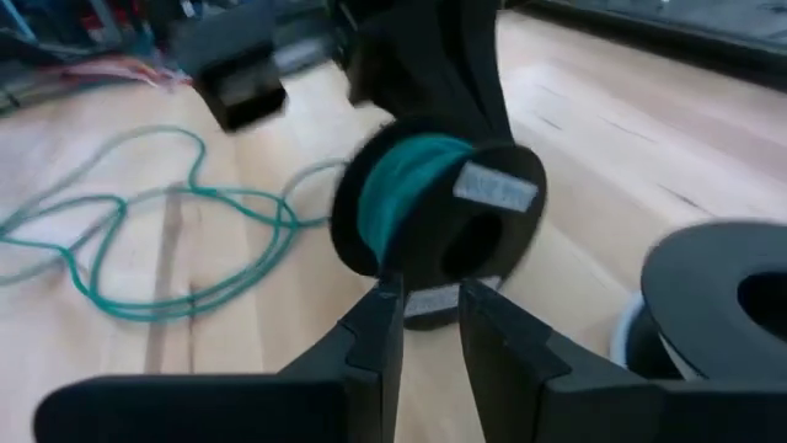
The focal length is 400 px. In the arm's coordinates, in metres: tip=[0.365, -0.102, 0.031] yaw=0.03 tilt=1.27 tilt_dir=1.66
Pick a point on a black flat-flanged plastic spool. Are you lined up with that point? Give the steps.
Black flat-flanged plastic spool: at (438, 222)
Where the gripper would land if lowered vertically: (445, 366)
Offset right in the picture ≈ 0.004 m
Offset up in the picture ≈ 0.018 m
Picture right, in the arm's axes = (cos(yaw), sin(yaw)) = (cos(0.03), sin(0.03)) = (1.000, 0.030)
Picture up, in the arm's axes = (-sin(yaw), cos(yaw)) = (-0.030, 1.000)
Move = offset right × picture right + offset up × picture up = 0.004 × (1.000, 0.030) + 0.018 × (-0.030, 1.000) = (0.003, 0.018) m
Target = tip + move = (0.365, -0.102) + (0.003, 0.018) = (0.368, -0.084) m
Length of the move = √(0.003² + 0.018²) = 0.018 m
Lined up (within 0.02 m)? 0.018 < 0.02, so yes
